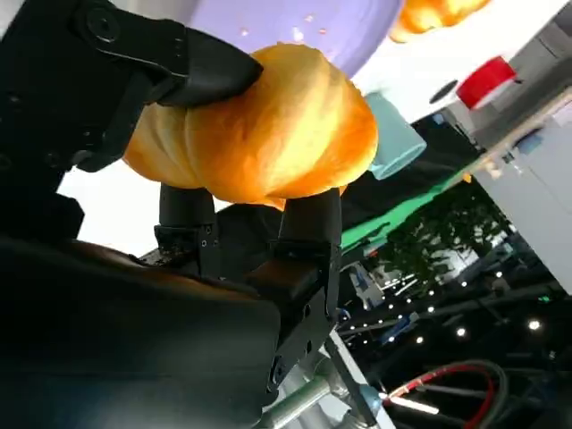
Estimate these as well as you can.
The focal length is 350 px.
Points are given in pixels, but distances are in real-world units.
How far are point 119,243 and point 226,220 from each other?
Roughly 18 inches

What depth would a depth sensor at the camera report for point 226,220?
Roughly 35 inches

If I'm looking through this camera, how far away is point 119,243?
Roughly 17 inches

